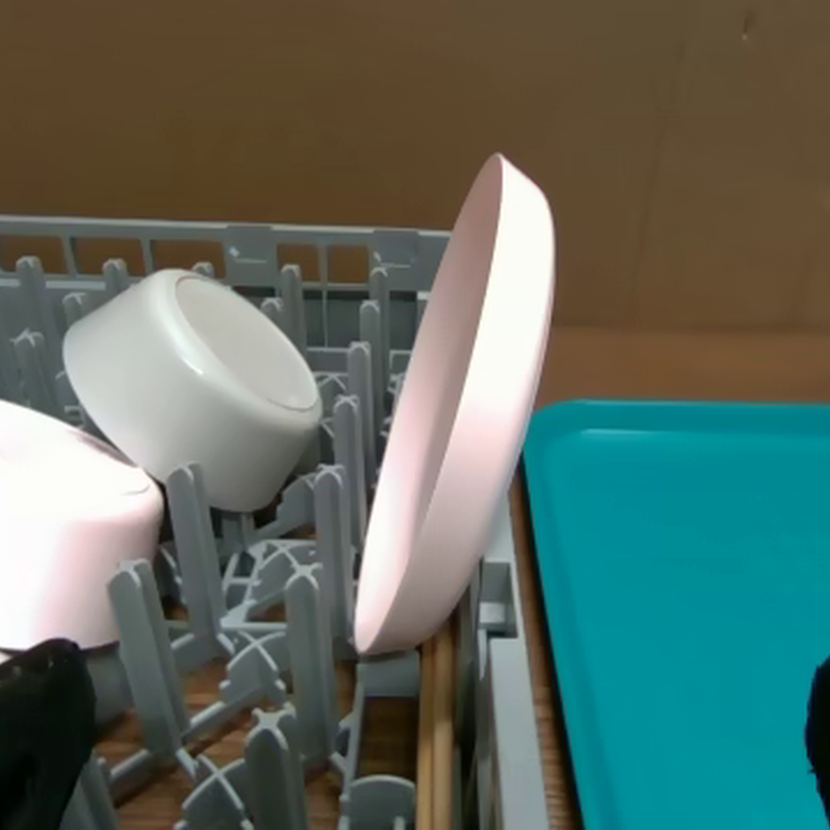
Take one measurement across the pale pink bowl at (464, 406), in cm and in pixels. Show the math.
Actual size ≈ 15.1 cm
Opposite edges: (396, 649), (528, 181)
Apparent size = √((528 - 396)² + (649 - 181)²) = 486 px
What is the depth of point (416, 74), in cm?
51.8
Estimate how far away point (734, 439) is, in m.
0.47
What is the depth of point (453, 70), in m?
0.52
